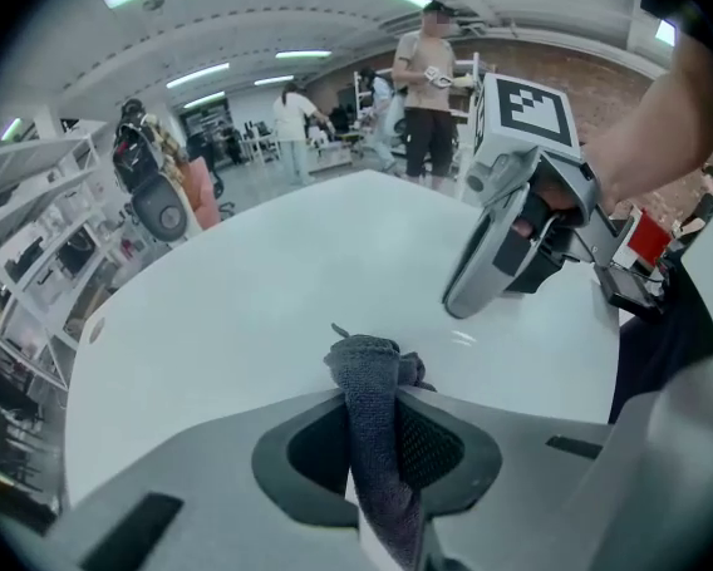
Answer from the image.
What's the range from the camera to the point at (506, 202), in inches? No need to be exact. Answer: Depth: 4 in.
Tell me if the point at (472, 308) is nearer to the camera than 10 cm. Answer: No
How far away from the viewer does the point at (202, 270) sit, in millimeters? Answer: Estimated at 254 mm.
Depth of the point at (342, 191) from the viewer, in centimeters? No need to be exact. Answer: Roughly 40 cm from the viewpoint.
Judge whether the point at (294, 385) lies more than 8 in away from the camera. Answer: No
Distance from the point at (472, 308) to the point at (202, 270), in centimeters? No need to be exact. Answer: It's about 35 cm.
